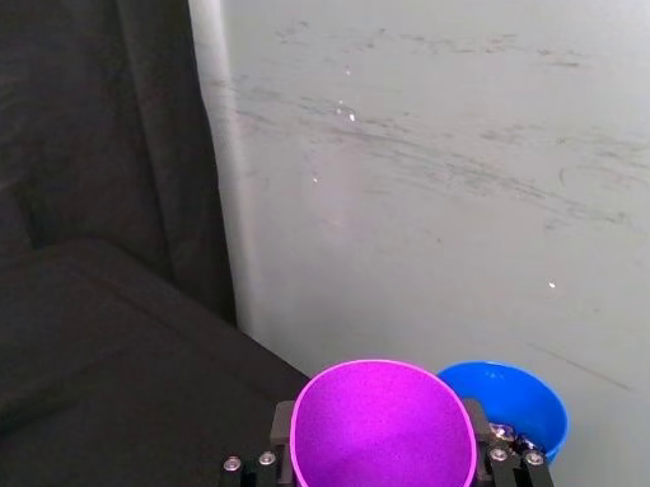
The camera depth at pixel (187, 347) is 0.54 m.
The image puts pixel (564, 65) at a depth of 0.47 m.
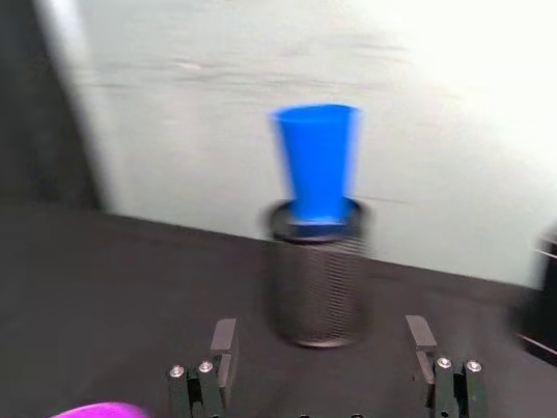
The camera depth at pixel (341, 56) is 0.62 m.
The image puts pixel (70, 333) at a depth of 0.37 m.
